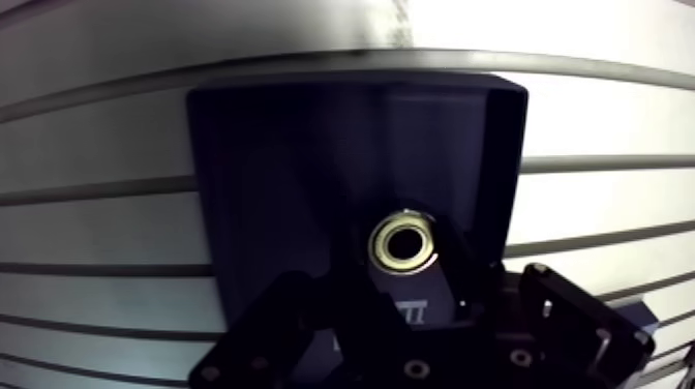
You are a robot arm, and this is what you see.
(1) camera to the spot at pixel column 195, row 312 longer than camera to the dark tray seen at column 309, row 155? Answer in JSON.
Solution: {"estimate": true}
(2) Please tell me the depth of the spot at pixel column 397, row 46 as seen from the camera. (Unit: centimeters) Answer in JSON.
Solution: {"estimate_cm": 15.2}
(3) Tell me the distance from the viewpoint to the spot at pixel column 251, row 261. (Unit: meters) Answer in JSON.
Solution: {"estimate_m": 0.189}
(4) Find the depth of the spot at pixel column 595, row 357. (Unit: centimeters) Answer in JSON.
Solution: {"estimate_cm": 9.2}
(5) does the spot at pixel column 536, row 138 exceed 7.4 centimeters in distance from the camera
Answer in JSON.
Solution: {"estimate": true}
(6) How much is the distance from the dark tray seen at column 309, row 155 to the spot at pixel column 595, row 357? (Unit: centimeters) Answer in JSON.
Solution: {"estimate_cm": 13.3}
